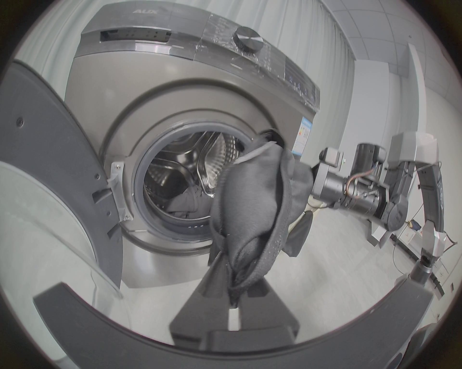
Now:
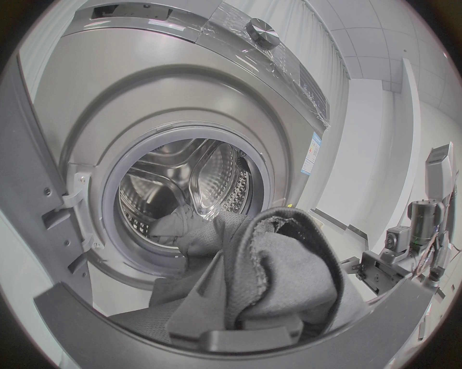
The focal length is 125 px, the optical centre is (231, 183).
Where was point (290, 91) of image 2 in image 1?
[276, 85]
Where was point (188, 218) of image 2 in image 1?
[198, 196]
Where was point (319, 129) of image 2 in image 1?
[309, 114]
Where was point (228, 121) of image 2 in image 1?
[224, 116]
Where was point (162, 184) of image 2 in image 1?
[173, 168]
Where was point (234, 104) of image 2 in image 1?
[228, 103]
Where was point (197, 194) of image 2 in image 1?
[204, 176]
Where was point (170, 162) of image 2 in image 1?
[178, 149]
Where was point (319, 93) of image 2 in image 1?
[308, 81]
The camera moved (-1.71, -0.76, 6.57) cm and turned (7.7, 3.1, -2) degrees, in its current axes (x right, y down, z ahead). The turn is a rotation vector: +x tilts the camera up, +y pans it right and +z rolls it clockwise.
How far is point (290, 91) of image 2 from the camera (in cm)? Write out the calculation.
Match in image 1: (276, 85)
Lens distortion: too large to triangulate
Estimated depth ≈ 18.4 cm
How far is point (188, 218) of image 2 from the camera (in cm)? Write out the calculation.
Match in image 1: (198, 196)
Lens distortion: small
With the camera's turn undone = (198, 196) rotated by (-7.7, -3.1, 2) degrees = (189, 212)
Shift in y = 212 - 218 = -6 px, too small to triangulate
Estimated depth ≈ 39.6 cm
